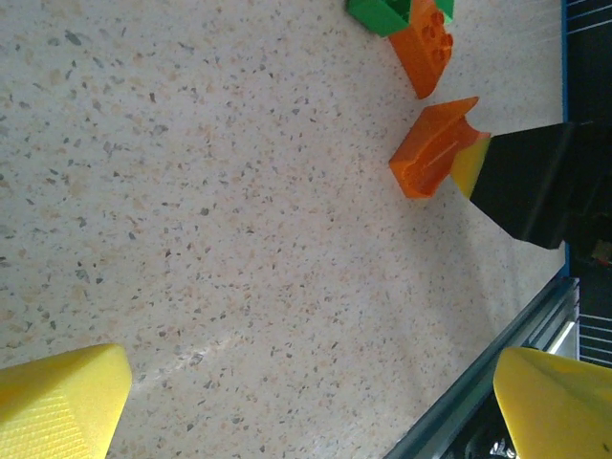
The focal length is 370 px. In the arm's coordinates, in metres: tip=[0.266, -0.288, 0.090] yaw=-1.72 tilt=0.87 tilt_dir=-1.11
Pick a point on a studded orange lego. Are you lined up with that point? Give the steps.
Studded orange lego: pixel (430, 38)
Going straight down, the gripper lands at: (176, 311)
Offset right in the picture ≈ 0.150 m
Offset up in the picture ≈ 0.150 m
Picture right, in the arm's axes = (cos(yaw), sin(yaw)) = (cos(-1.72), sin(-1.72)) = (-0.149, -0.989)
Picture up, in the arm's axes = (-sin(yaw), cos(yaw)) = (0.989, -0.149)
Move = offset right · picture right + offset up · picture up = 0.150 · (-0.149, -0.989) + 0.150 · (0.989, -0.149) = (0.126, -0.171) m
Target = tip + move = (0.266, -0.288) + (0.126, -0.171) = (0.392, -0.459) m
Distance to move = √(0.126² + (-0.171)²) = 0.212 m
Lined up (within 0.02 m)? 0.212 ≥ 0.02, so no
